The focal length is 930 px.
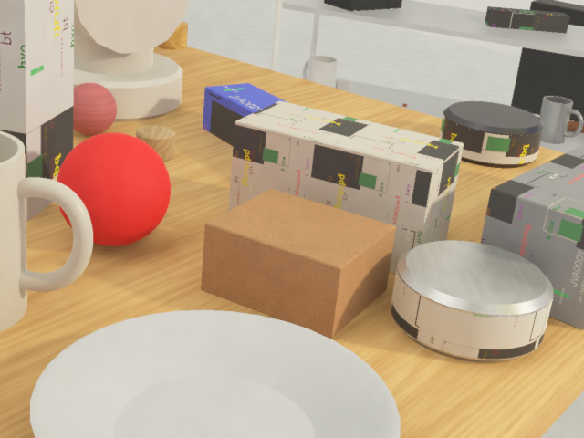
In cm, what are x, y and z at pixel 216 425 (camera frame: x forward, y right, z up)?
(41.3, -3.3, -9.1)

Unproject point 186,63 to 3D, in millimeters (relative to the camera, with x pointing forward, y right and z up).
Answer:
(1006, -114, 168)

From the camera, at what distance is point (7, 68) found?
559mm

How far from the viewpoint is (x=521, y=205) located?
21.27 inches

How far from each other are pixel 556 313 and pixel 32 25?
35.2 cm

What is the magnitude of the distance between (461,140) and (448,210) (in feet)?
0.627

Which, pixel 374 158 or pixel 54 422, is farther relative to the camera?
pixel 374 158

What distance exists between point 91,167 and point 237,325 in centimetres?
14.1

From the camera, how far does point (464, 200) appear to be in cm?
70.9

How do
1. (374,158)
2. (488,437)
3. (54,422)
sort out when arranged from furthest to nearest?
(374,158) → (488,437) → (54,422)

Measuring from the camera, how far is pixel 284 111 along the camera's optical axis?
623mm

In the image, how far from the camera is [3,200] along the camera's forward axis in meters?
0.448

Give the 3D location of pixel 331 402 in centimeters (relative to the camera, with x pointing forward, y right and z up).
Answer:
(42.8, 1.8, -8.4)

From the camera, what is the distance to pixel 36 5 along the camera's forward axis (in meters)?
0.557

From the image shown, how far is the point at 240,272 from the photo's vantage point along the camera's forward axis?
0.516 meters

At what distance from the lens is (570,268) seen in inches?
20.90

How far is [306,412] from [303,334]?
1.84 inches

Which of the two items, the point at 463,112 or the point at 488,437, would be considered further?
the point at 463,112

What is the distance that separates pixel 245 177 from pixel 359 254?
13.1 centimetres

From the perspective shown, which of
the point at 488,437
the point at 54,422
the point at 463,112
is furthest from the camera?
the point at 463,112

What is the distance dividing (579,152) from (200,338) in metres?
0.309

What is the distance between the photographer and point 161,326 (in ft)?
1.507
